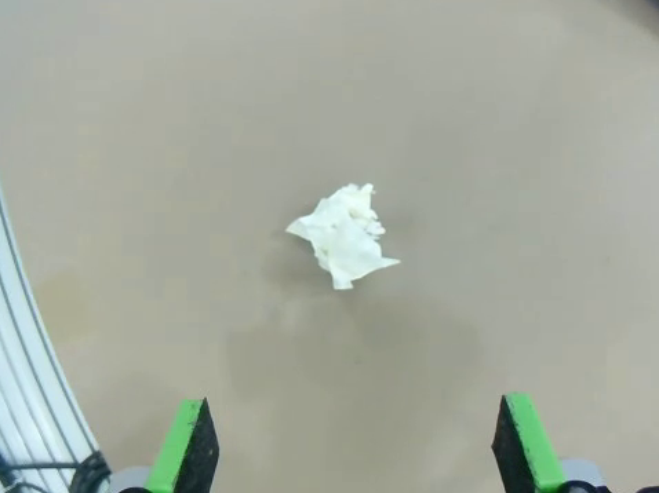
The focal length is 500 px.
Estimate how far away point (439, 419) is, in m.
0.324
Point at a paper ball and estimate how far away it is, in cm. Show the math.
Pixel: (345, 240)
Edge pixels: (324, 198), (364, 275)
Size in the image = sqrt((364 - 324)**2 + (275 - 198)**2) = 87 px
Physical size ~ 5.5 cm
Depth = focal length * physical size / size in the image = 500 * 5.5 / 87 = 31.6 cm
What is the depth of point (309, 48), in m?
0.322
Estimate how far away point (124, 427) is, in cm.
31.6
